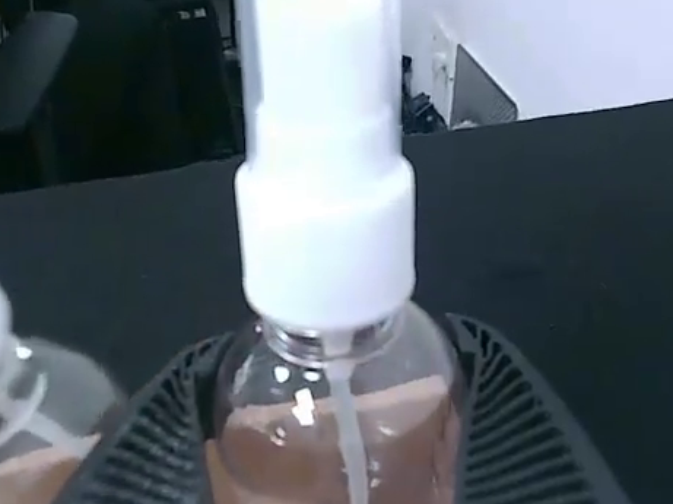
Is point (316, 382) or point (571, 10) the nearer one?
point (316, 382)

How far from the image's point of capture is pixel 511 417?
9.9 centimetres

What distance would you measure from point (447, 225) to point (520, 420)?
7.72 inches

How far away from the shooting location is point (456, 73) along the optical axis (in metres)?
1.261

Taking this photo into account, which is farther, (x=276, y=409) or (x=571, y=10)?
(x=571, y=10)

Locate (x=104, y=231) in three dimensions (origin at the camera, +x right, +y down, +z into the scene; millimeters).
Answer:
(-103, -9, 303)

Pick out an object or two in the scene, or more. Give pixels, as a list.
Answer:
- upright capped clear plastic bottle [330, 474]

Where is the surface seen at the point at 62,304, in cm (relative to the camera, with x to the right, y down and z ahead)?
(-10.9, 2.1, 27.2)

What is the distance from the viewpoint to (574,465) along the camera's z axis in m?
0.088

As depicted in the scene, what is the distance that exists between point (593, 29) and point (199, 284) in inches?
27.27

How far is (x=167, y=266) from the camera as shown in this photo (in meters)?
0.283

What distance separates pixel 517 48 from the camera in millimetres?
992

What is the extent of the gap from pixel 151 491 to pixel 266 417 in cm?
2.1

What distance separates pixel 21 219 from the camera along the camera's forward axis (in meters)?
0.317

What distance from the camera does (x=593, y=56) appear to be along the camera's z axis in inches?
31.54

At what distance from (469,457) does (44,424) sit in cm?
6.3

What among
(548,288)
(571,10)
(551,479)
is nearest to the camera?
(551,479)

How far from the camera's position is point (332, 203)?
8.7 cm
